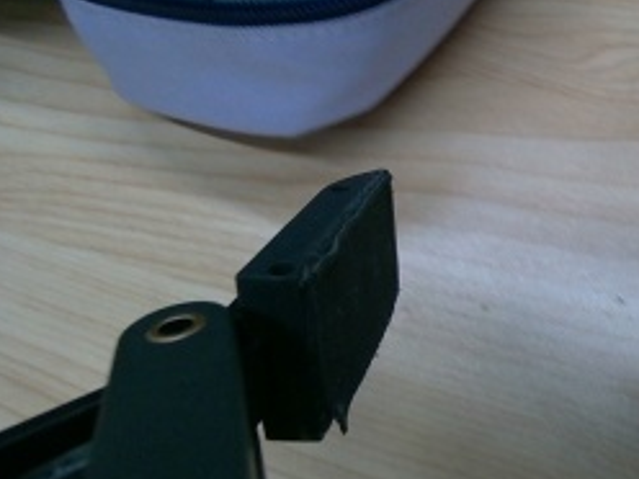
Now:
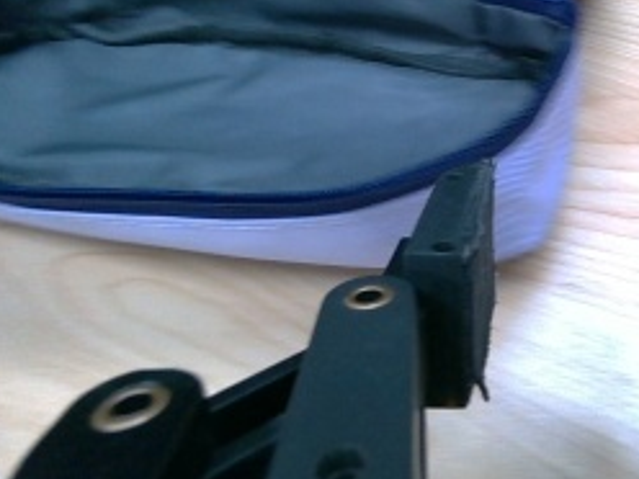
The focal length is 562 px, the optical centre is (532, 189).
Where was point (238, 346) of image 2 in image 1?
out of view
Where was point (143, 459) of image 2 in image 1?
on the gripper
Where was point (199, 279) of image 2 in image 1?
out of view
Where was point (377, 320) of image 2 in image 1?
on the gripper
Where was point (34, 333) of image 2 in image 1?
out of view
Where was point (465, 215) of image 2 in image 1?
on the gripper
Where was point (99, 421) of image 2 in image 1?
on the gripper
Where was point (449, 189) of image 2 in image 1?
on the gripper
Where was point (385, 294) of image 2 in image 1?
on the gripper
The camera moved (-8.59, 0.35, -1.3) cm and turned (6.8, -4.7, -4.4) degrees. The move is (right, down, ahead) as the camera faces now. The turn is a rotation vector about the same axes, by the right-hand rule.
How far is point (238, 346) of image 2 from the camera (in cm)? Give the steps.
Same point in image 1: out of view, so can't triangulate
Estimated depth ≈ 14.6 cm
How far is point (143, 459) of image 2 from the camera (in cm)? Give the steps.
Same point in image 1: it moves with the camera, so can't triangulate
Estimated depth ≈ 5.0 cm
